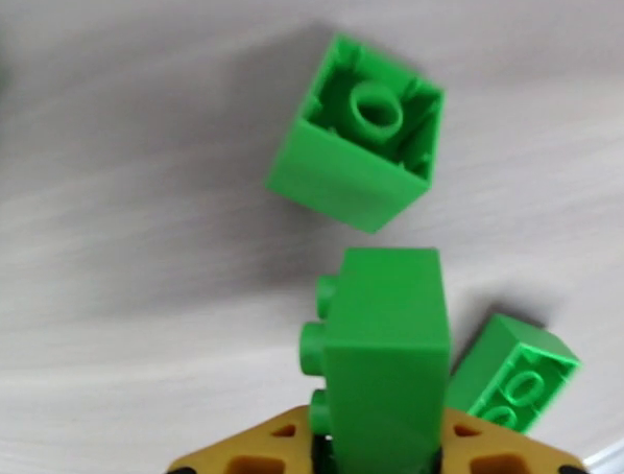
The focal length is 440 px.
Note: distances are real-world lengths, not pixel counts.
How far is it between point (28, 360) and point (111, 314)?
0.164ft

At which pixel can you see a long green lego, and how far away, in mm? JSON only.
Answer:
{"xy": [386, 381], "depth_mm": 62}

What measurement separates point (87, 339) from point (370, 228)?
0.336 ft

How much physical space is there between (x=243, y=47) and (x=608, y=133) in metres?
0.120

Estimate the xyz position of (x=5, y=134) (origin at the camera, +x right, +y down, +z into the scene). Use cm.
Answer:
(-9.8, -3.1, 10.7)

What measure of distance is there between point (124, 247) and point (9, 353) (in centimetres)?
7.7

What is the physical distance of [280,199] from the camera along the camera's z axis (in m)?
0.121

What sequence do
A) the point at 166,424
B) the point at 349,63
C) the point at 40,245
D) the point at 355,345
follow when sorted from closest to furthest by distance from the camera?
the point at 355,345 → the point at 349,63 → the point at 40,245 → the point at 166,424

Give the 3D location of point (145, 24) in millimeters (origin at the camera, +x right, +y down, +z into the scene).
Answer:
(-47, -56, 102)

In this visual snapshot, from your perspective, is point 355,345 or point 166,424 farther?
point 166,424

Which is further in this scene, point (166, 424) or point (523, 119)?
point (166, 424)

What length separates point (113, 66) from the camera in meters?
0.105

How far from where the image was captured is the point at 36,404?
14.1cm

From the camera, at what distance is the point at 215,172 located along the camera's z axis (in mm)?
117

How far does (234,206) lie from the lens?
0.120m

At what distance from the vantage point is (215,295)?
0.129 meters

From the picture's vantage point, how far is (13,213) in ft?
0.380

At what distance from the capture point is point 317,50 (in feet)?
0.353
